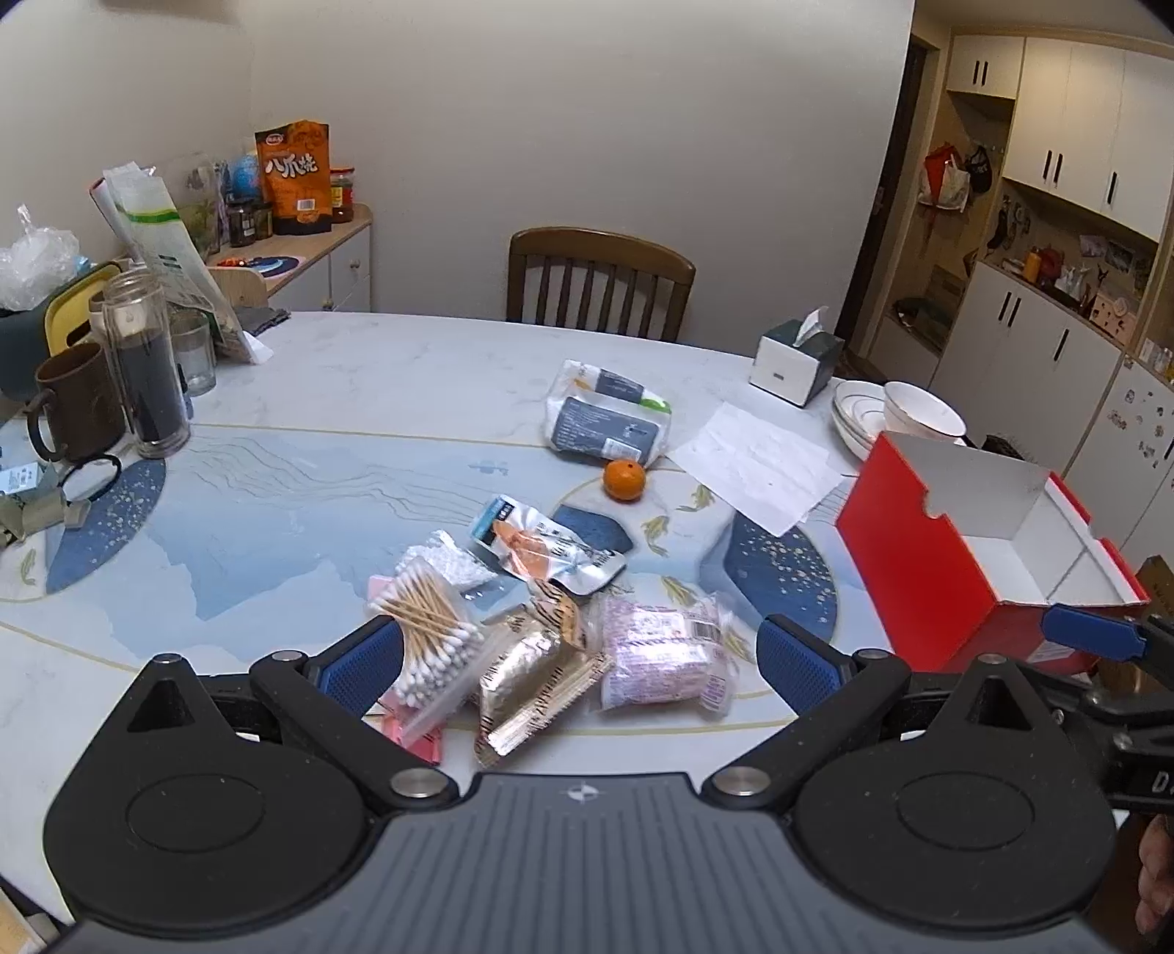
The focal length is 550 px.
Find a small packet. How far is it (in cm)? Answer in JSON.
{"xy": [536, 548], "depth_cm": 39.7}
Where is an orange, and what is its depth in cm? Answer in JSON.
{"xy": [625, 478], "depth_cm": 46.7}
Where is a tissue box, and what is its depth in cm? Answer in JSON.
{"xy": [792, 372], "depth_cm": 67.4}
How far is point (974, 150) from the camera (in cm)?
208.3
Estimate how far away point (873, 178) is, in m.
1.157
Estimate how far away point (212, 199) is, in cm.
81.5
